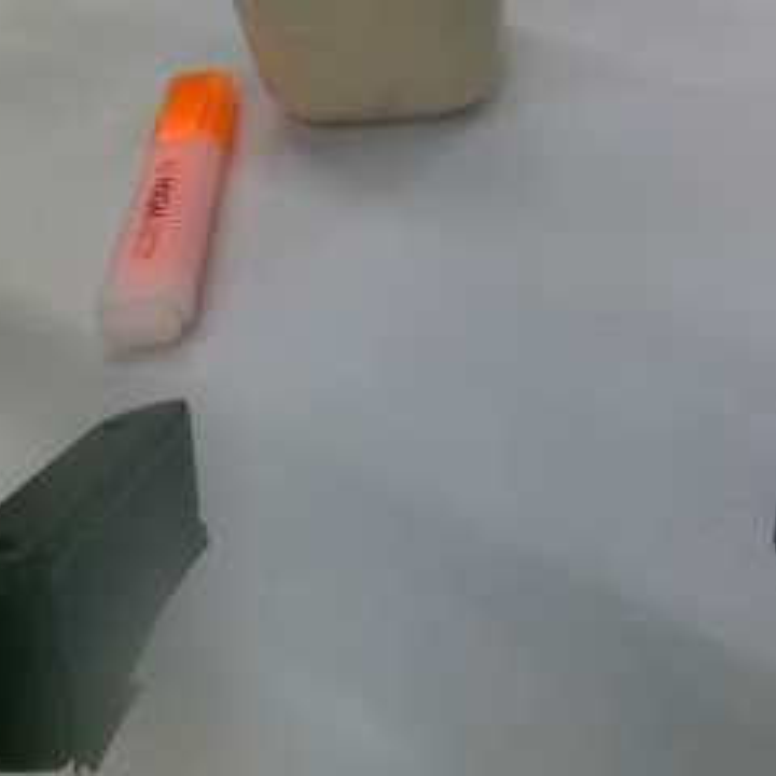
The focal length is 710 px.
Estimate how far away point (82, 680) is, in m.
0.07
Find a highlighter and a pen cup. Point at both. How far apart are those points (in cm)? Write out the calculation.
Highlighter: at (147, 299), depth ≈ 18.1 cm
Pen cup: at (363, 59), depth ≈ 21.0 cm
Difference in the image plane ≈ 9.2 cm
Depth difference = 21.0 − 18.1 = 2.9 cm
Distance = √(difference in the image plane² + depth difference²) = √(9.2² + 2.9²) = 9.6 cm
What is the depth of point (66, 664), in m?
0.06
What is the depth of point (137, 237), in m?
0.20
